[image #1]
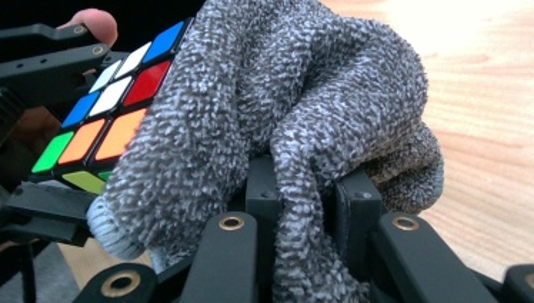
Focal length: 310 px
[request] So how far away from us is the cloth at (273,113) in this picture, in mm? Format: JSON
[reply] {"answer_mm": 87}
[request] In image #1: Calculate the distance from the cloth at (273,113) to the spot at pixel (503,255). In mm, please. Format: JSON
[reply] {"answer_mm": 154}
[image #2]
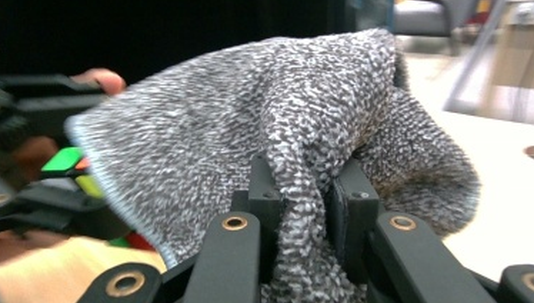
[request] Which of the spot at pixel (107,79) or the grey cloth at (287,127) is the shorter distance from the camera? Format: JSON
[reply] {"answer": "grey cloth at (287,127)"}
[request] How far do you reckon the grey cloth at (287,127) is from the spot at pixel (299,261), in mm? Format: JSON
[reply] {"answer_mm": 35}
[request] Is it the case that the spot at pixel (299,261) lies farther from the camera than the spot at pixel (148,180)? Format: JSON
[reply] {"answer": false}
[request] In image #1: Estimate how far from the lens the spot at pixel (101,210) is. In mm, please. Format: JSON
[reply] {"answer_mm": 85}
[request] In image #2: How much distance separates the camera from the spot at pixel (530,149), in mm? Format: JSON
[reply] {"answer_mm": 399}
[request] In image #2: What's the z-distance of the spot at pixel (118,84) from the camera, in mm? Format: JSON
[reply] {"answer_mm": 197}
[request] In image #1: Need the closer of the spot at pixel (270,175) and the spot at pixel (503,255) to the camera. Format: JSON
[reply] {"answer": "spot at pixel (270,175)"}
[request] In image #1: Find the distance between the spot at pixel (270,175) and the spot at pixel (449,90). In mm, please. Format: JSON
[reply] {"answer_mm": 230}
